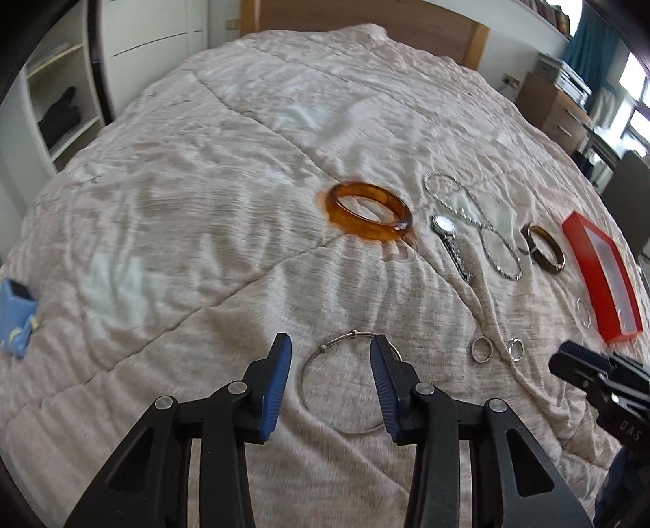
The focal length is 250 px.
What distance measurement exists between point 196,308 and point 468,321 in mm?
194

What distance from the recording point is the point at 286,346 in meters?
0.099

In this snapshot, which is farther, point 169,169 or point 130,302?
point 169,169

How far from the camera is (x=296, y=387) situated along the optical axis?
0.138m

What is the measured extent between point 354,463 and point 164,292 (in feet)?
0.548

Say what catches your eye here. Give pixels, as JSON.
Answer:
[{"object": "thin silver bangle", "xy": [349, 385]}]

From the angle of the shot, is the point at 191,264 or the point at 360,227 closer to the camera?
the point at 191,264

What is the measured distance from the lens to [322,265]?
0.170m

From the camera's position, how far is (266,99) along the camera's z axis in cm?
34.3

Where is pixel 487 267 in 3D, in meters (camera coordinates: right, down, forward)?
(0.142, -0.008, 0.194)

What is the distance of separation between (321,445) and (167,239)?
0.183m

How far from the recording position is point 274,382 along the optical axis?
0.249 feet

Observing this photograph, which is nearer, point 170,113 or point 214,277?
point 214,277

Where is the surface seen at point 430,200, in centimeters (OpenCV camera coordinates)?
(10.2, -7.7, 23.2)

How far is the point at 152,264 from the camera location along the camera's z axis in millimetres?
157

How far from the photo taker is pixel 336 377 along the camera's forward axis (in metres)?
0.147

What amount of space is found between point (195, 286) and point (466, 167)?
34.5 cm

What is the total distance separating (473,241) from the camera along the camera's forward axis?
208 mm
